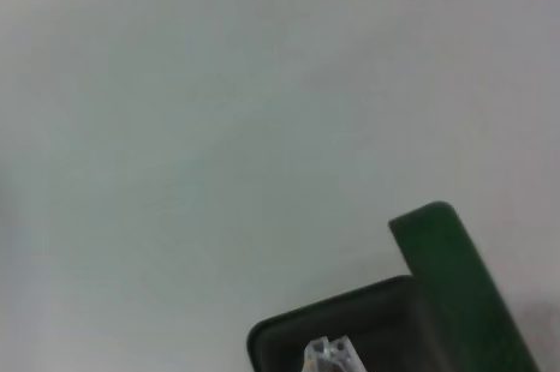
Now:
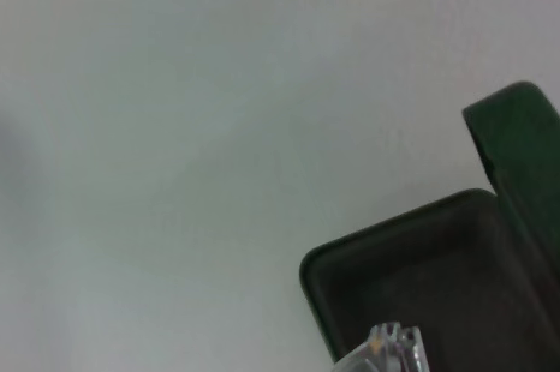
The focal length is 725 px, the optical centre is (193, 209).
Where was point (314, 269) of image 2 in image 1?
[260, 340]
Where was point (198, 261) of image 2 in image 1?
[156, 324]
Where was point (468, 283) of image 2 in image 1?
[397, 363]
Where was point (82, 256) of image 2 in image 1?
[47, 312]
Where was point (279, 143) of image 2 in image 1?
[237, 217]
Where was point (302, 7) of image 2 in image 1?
[266, 91]
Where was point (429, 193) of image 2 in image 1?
[369, 275]
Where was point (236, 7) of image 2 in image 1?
[206, 86]
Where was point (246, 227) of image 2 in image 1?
[202, 295]
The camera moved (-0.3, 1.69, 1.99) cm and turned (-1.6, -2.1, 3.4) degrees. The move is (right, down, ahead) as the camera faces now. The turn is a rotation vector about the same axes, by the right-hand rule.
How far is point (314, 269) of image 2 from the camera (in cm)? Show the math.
Match in image 1: (260, 340)
Lens distortion: small
With the camera's turn undone = (260, 340) rotated by (1.6, 2.1, -3.4) degrees = (294, 315)
Parallax in y = 315 - 269 = 46 px
Pixels from centre = 315 - 209 = 106 px
Depth = (focal length × move down - pixels from centre × move ahead) / parallax = (725 × 1.69 - 106 × 1.99) / 46 = (1225.25 - 210.94) / 46 = 1014.31 / 46 = 22.1 cm
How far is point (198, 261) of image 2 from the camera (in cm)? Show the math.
Match in image 1: (156, 324)
Lens distortion: small
With the camera's turn undone = (156, 324) rotated by (1.6, 2.1, -3.4) degrees = (189, 304)
Parallax in y = 304 - 261 = 43 px
Pixels from centre = 304 - 209 = 95 px
Depth = (focal length × move down - pixels from centre × move ahead) / parallax = (725 × 1.69 - 95 × 1.99) / 43 = (1225.25 - 189.05) / 43 = 1036.2 / 43 = 24.1 cm
